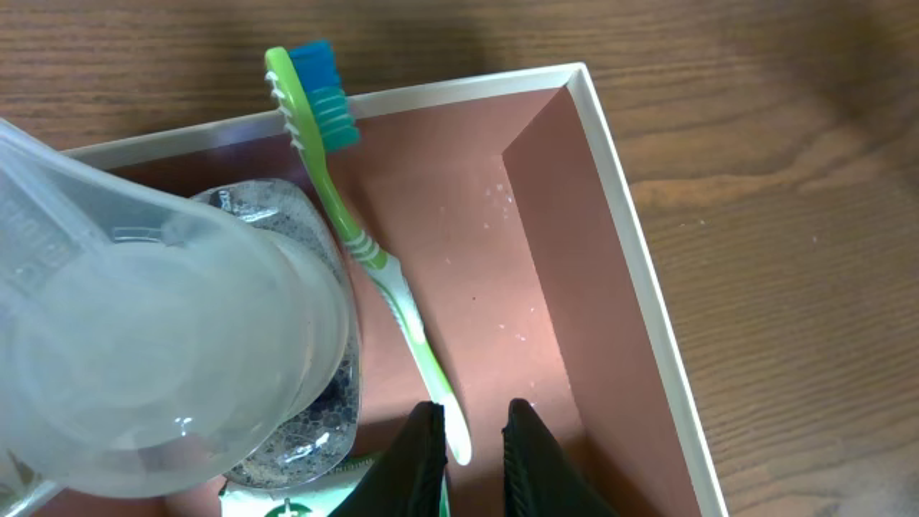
wrist-cam vertical offset from the tool axis to the lime-green toothbrush - up by 2.4 in
the lime-green toothbrush left or right of hand - left
the lime-green toothbrush ahead of fingertips along the gripper's pointing direction - 2.8 in
